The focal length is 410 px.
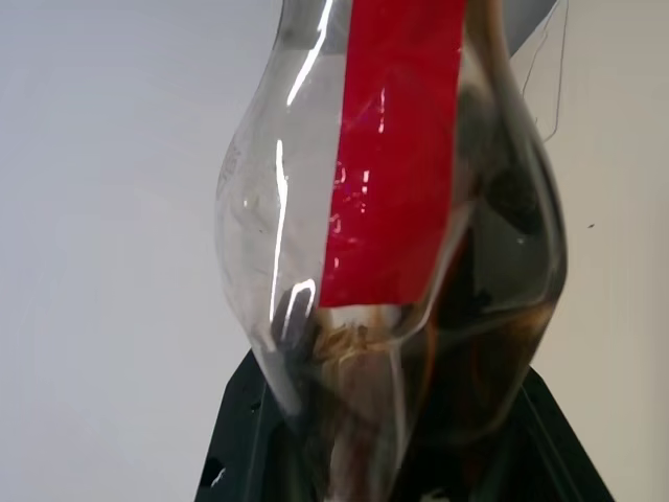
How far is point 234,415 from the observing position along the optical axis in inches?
2.59

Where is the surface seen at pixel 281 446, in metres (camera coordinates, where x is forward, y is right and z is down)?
(0.063, -0.008, 0.029)

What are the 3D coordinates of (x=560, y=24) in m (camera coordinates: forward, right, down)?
(0.572, 0.315, -0.321)

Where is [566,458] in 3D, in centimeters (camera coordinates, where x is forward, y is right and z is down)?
(6.1, 3.5, 3.1)

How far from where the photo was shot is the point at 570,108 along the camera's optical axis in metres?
0.464

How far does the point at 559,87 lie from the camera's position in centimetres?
50.7

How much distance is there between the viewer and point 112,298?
48.6 centimetres

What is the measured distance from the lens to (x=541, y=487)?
61 millimetres

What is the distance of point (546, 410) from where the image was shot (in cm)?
6.9

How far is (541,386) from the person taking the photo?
7.4 centimetres

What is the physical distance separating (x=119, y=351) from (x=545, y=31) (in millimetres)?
727

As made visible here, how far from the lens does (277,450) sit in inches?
2.43

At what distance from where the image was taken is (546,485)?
6.0 centimetres
